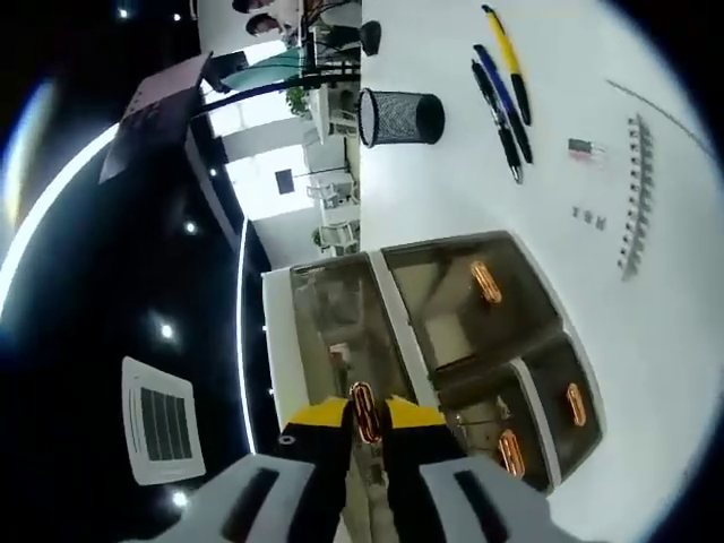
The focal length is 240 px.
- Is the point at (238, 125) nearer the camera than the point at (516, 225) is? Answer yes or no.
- No.
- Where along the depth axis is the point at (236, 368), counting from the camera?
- 3.32 m.
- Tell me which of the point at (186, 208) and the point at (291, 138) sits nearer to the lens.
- The point at (186, 208), I think.
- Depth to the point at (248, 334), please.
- 4.30 m.
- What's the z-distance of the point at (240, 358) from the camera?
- Around 3.30 m.
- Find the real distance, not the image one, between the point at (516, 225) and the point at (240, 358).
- Roughly 3.96 m in a straight line.
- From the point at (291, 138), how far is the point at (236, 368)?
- Around 4.29 m.
